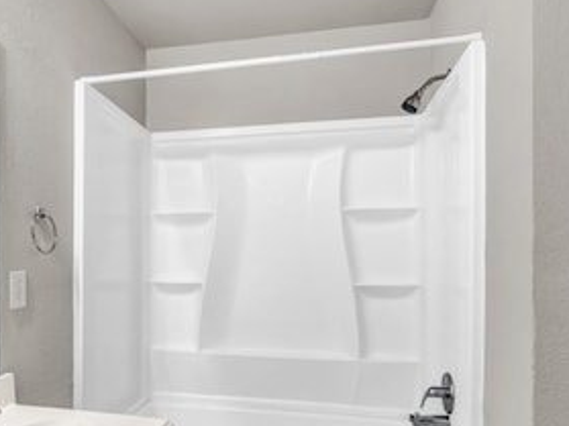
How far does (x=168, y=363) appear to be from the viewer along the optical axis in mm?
2571

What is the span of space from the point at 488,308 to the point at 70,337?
1472 mm

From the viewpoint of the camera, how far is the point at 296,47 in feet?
9.37

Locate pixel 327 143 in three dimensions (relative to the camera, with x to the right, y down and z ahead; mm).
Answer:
(183, -349, 2703)

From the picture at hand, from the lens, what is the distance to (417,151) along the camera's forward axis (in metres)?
2.67

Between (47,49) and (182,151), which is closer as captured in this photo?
(47,49)

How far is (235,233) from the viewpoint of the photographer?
2706 mm

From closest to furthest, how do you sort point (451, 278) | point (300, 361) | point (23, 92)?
point (23, 92)
point (451, 278)
point (300, 361)

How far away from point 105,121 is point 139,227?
0.66 meters

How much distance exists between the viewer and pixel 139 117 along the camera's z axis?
2.74 metres

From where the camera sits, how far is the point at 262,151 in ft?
8.99

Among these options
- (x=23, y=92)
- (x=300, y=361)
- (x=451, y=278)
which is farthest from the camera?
(x=300, y=361)

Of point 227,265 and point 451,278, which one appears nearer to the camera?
point 451,278

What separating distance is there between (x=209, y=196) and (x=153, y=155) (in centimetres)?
40

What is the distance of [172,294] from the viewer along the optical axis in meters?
2.66

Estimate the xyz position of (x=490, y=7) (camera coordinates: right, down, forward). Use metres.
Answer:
(0.61, -0.63, 1.78)

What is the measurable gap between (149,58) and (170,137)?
1.89ft

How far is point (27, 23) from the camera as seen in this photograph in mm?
1564

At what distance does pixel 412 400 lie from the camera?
2512 mm

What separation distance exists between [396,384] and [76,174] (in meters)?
1.89

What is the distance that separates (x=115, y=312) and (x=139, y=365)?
1.46 feet

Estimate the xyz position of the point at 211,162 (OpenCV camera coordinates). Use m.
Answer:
(-0.44, -0.28, 2.70)
